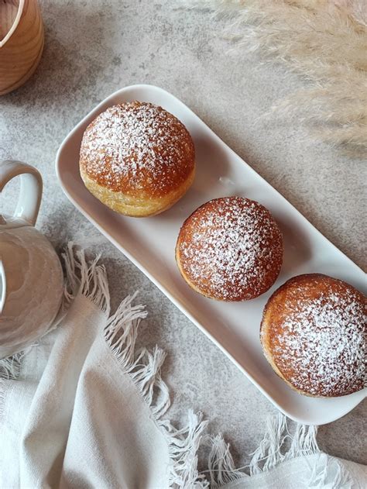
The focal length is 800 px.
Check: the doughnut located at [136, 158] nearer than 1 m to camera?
Yes.
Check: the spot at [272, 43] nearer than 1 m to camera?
Yes.
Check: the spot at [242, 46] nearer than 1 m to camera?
Yes.
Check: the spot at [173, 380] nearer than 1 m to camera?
Yes.
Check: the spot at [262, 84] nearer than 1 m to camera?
Yes.
